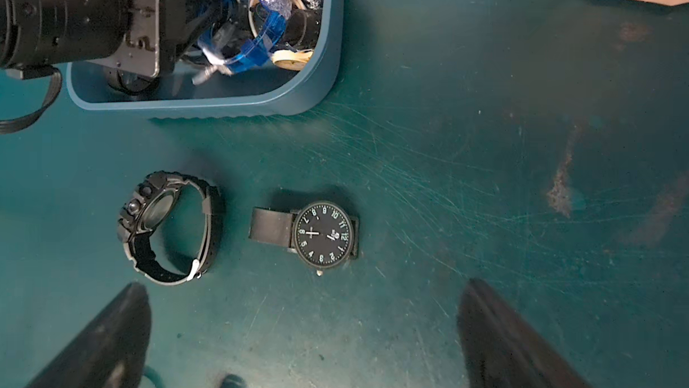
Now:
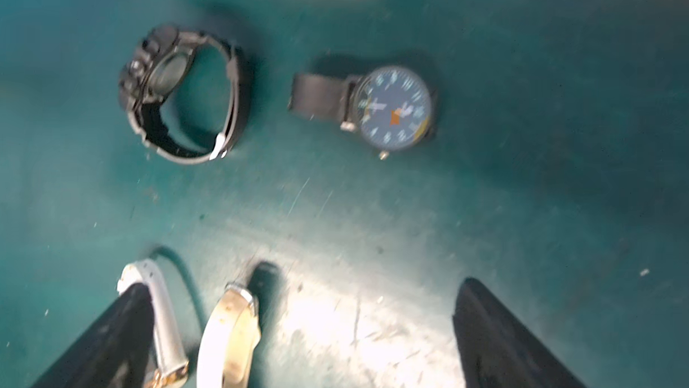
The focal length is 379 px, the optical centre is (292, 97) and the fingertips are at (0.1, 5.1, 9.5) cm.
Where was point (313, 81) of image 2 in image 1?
[266, 213]
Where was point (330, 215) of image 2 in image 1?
[282, 327]
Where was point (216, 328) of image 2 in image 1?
out of view
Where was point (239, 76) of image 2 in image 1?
[211, 211]
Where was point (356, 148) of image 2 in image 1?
[301, 267]
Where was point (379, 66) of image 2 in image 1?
[313, 202]
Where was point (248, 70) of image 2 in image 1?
[219, 204]
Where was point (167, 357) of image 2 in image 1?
out of view
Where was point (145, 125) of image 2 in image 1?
[136, 253]
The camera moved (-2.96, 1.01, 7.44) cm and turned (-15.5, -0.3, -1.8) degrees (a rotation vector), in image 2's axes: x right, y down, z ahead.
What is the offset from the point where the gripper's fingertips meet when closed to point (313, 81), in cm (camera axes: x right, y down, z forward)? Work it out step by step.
Match in image 1: (266, 213)
Lens distortion: small
With the camera's turn undone = (266, 213) rotated by (15.5, 0.3, 1.8) degrees = (267, 106)
Parallax in x = 267 - 313 = -46 px
Pixels from centre = 267 - 292 = -25 px
Depth = (focal length * move right - pixels from centre * move ahead) / parallax = (379 * (-2.96) - (-25) * 7.44) / (-46) = (-1121.84 - (-186)) / (-46) = -935.84 / (-46) = 20.3 cm
Right of the camera = (x - centre x) * depth / focal length = (313 - 292) * 20.3 / 379 = 1.1 cm
Down from the camera = (y - centre y) * depth / focal length = (81 - 97) * 20.3 / 379 = -0.9 cm
Offset = (right, down, depth) - fingertips = (1.1, -0.9, 20.3) - (0.1, 5.1, 9.5) = (1.0, -6.0, 10.8) cm
Would closing now pinch that exact spot? no
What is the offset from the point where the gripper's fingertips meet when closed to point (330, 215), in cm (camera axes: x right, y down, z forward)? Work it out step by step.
Match in image 1: (282, 327)
Lens distortion: small
With the camera's turn undone = (282, 327) rotated by (15.5, 0.3, 1.8) degrees = (280, 204)
Parallax in x = 280 - 330 = -50 px
Pixels from centre = 280 - 292 = -12 px
Depth = (focal length * move right - pixels from centre * move ahead) / parallax = (379 * (-2.96) - (-12) * 7.44) / (-50) = (-1121.84 - (-89.28)) / (-50) = -1032.56 / (-50) = 20.7 cm
Right of the camera: about 2.0 cm
Down from the camera: about 6.0 cm
Offset = (right, down, depth) - fingertips = (2.0, 6.0, 20.7) - (0.1, 5.1, 9.5) = (1.9, 0.9, 11.2) cm
Would closing now pinch that exact spot? no
